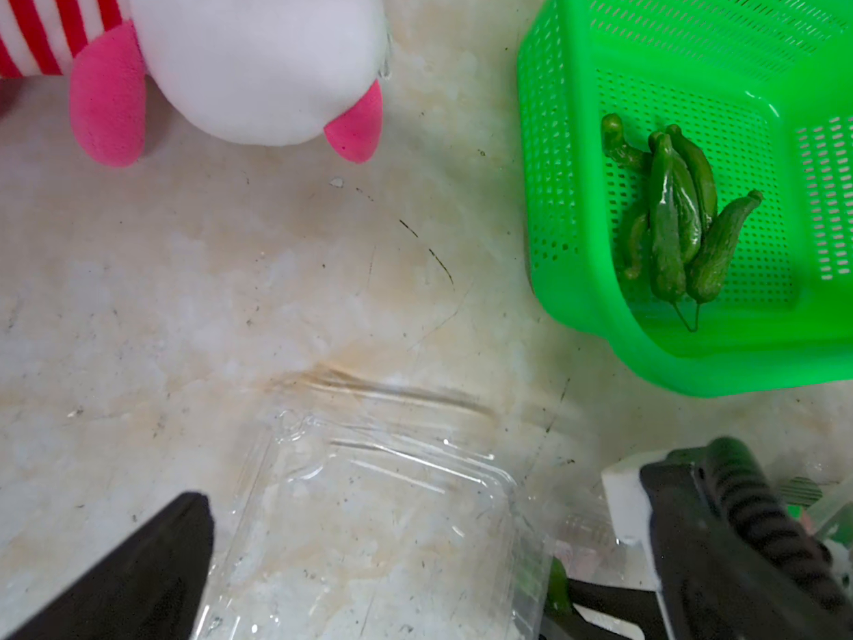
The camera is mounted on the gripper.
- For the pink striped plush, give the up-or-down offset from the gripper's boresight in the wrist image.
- up by 8.9 centimetres
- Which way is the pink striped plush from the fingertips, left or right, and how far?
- left by 7.5 centimetres
